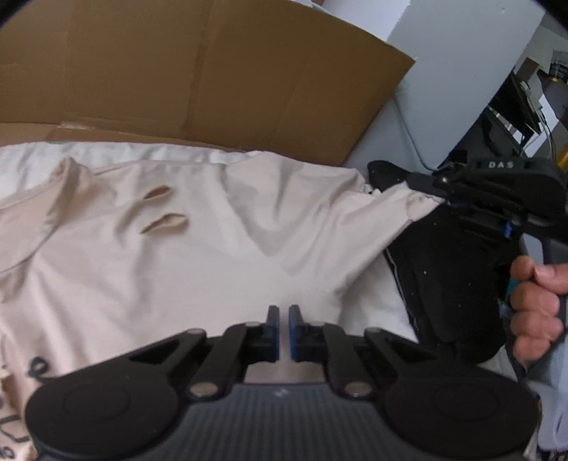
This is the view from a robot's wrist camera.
- Which is further into the scene, the surface at column 177, row 320 or the surface at column 294, row 122? Tell me briefly.
- The surface at column 294, row 122, I'd say.
- How far does the beige T-shirt at column 198, row 255 lie from the point of view of this shot (centimetres)? Answer in a sentence.
- It's roughly 20.3 cm from the lens.
- Can you tell me whether the surface at column 270, row 412 or the surface at column 132, row 149 is closer to the camera? Answer in a sentence.
- The surface at column 270, row 412 is in front.
- What's the 3D distance the surface at column 129, row 115 to the sleeve at column 408, row 204 (centimetres)? Tell me briefly.
- Roughly 35.5 cm.
- What is the Euclidean distance between the surface at column 132, row 149 and the beige T-shirt at column 198, row 255 (centimetres)? Tell me briefly.
- Around 17.0 cm, point to point.
